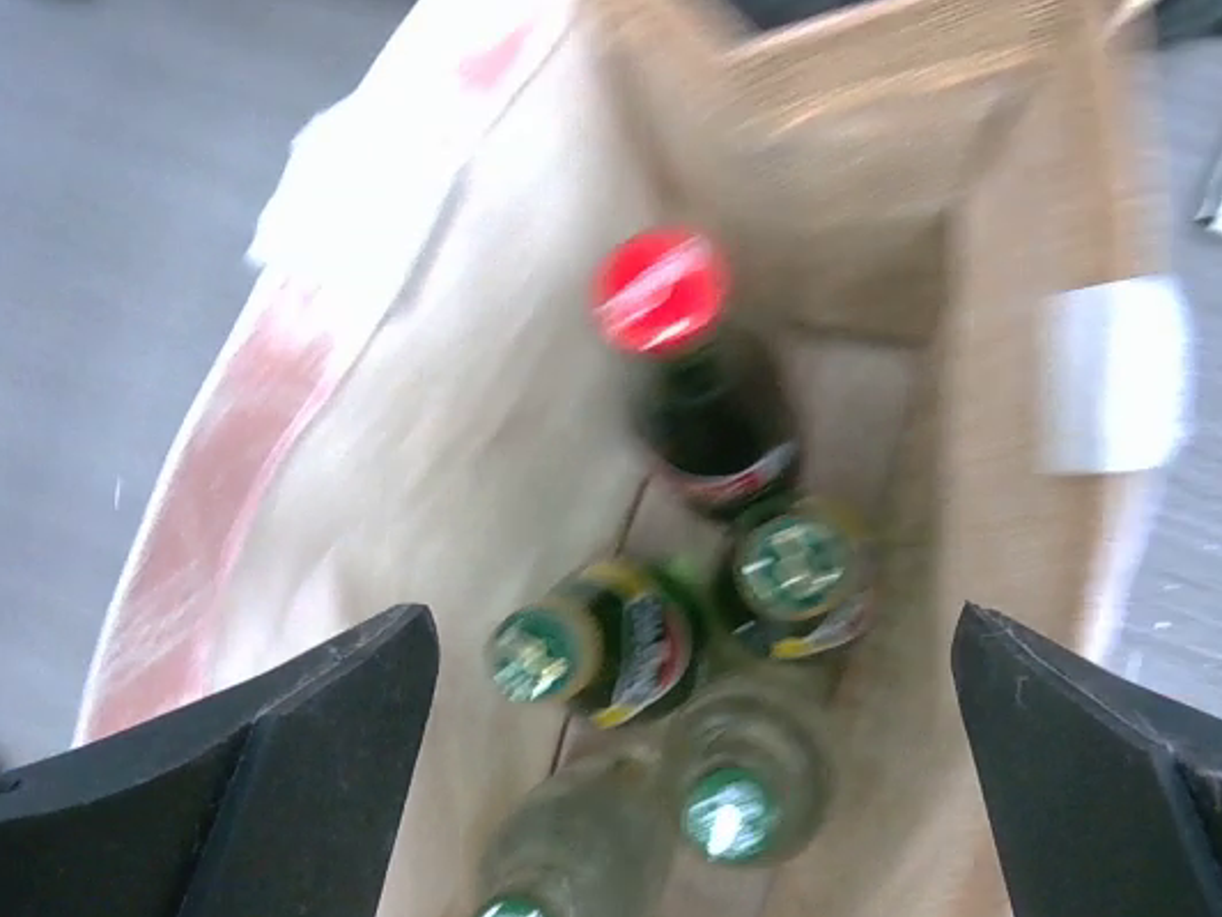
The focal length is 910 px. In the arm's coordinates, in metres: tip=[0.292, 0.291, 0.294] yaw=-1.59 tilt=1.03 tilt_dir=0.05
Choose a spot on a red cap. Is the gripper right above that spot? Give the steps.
Red cap: pixel (662, 293)
Where the gripper would land: (757, 645)
Gap right in the image: about -0.010 m
Gap up in the image: about 0.071 m
Image right, in the arm's axes = (cos(yaw), sin(yaw)) = (cos(-1.59), sin(-1.59)) = (-0.019, -1.000)
Image up, in the arm's axes = (-sin(yaw), cos(yaw)) = (1.000, -0.019)
Move = gap right * image right + gap up * image up = -0.010 * (-0.019, -1.000) + 0.071 * (1.000, -0.019) = (0.071, 0.009) m
Goal = tip + move = (0.292, 0.291) + (0.071, 0.009) = (0.363, 0.300) m
Length of the move = sqrt(0.071^2 + 0.009^2) = 0.072 m
Lined up (within 0.02 m)? 0.072 >= 0.02, so no
